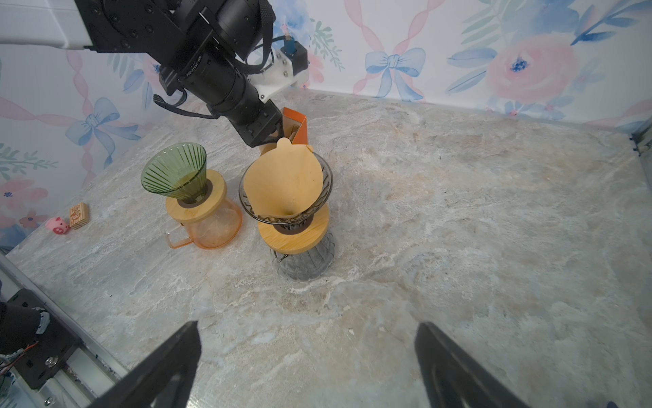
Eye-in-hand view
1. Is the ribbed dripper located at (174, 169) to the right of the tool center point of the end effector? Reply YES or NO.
NO
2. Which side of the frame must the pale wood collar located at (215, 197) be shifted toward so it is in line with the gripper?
Right
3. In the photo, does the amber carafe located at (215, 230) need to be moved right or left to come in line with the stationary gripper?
Right
